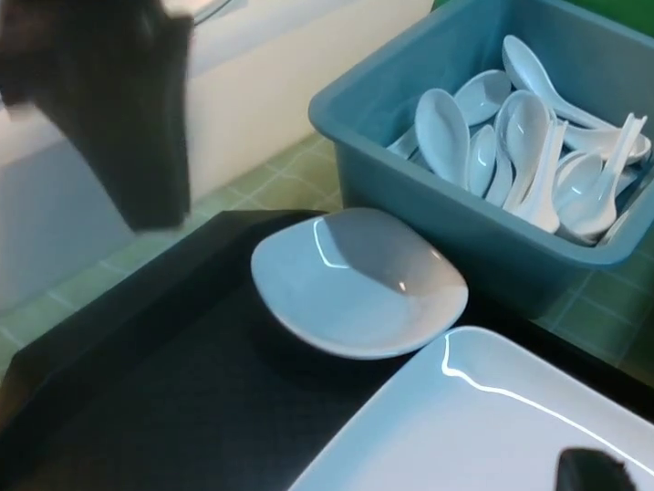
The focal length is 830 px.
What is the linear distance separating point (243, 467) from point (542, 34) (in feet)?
1.42

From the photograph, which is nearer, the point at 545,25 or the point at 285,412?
the point at 285,412

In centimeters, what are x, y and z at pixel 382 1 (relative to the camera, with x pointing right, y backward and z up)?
(4.0, -59.6, 17.2)

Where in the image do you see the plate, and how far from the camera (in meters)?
[443, 475], 0.441 meters

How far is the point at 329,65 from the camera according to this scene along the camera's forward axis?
604 millimetres

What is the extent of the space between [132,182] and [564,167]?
378 mm

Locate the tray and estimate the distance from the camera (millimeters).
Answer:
[150, 421], 465 millimeters

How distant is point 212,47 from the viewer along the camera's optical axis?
47.8 centimetres

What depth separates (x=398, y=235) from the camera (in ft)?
1.78

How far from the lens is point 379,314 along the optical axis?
20.29 inches

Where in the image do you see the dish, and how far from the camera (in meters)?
[359,282], 0.538 meters

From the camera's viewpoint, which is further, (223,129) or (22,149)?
(223,129)

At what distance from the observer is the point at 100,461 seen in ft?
1.46

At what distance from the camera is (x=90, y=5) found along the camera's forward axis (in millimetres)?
293

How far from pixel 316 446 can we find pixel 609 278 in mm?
251

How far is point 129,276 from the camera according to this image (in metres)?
0.52

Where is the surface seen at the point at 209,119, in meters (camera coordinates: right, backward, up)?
(-0.074, -0.538, 0.080)

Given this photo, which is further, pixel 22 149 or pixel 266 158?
pixel 266 158

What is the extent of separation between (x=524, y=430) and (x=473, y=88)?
1.024 feet

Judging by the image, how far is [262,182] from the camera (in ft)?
2.02
